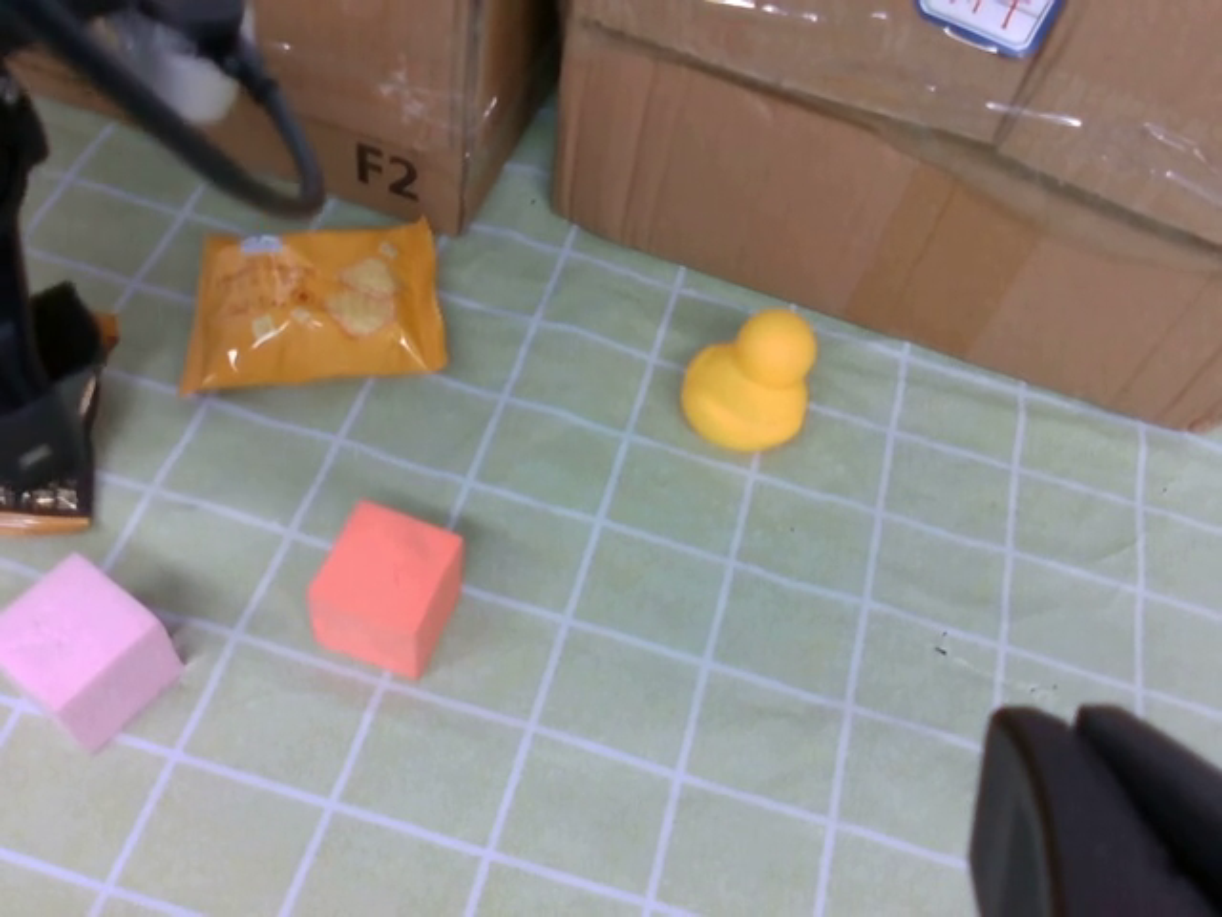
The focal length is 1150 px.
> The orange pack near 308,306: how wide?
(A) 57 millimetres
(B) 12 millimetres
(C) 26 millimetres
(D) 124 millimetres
(A)
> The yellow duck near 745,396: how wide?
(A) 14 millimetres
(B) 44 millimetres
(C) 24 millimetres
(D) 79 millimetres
(B)
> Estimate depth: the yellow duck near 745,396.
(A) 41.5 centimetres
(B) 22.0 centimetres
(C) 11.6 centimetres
(A)
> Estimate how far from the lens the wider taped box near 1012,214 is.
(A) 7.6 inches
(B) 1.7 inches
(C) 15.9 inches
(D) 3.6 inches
(C)
